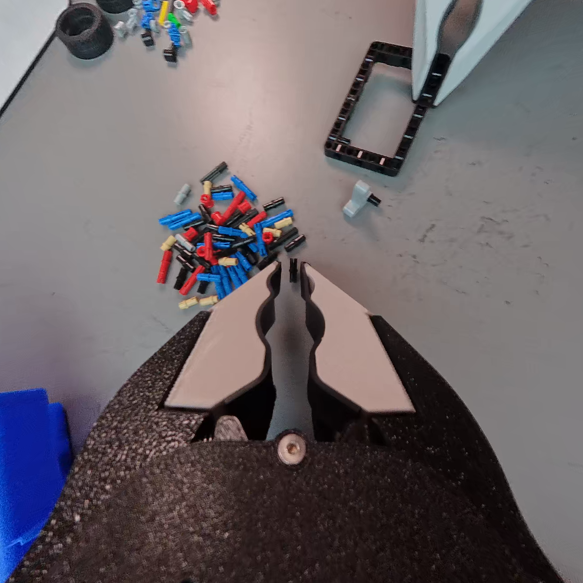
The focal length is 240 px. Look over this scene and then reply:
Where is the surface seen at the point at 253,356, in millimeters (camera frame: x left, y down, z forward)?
(12, 21, 78)

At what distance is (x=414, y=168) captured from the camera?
174 millimetres

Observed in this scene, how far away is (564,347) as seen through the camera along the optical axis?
5.68 inches

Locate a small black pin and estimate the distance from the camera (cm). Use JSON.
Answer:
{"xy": [293, 270], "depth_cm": 16.3}

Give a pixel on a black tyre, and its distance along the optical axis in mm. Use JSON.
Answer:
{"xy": [85, 30], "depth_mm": 221}

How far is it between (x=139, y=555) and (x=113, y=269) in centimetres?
18.5

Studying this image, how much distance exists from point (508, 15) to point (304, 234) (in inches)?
6.37

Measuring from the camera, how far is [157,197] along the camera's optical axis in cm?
18.7

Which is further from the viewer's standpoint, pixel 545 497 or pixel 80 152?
pixel 80 152

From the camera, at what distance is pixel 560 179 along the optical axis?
0.163 metres

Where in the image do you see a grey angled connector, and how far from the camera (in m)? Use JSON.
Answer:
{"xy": [358, 200], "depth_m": 0.160}

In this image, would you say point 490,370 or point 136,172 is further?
point 136,172

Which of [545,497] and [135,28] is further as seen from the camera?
[135,28]

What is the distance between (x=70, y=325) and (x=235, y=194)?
0.490 feet

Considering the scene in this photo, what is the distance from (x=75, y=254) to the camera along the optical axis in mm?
183

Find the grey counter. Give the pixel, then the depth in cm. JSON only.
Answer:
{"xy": [94, 142], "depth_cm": 20.0}

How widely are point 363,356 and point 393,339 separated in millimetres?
15

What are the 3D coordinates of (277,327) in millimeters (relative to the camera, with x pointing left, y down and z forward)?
(9, 24, 161)

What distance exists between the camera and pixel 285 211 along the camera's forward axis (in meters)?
0.171

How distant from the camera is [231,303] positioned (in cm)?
10.1

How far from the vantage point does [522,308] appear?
150mm
